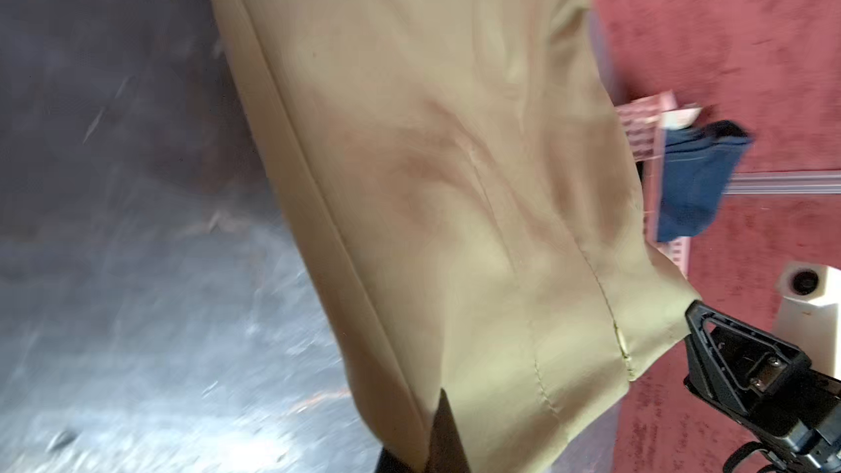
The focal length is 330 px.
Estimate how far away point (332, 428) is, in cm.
20.1
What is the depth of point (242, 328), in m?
0.162
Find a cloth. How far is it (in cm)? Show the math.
Pixel: (702, 152)
Endpoints: (701, 231), (710, 123)
Size in the image = √((710 - 701)² + (231 - 123)²) = 108 px
Physical size ≈ 17.7 cm
Distance = focal length × physical size / size in the image = 330 × 17.7 / 108 = 54.1 cm
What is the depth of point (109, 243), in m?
0.127
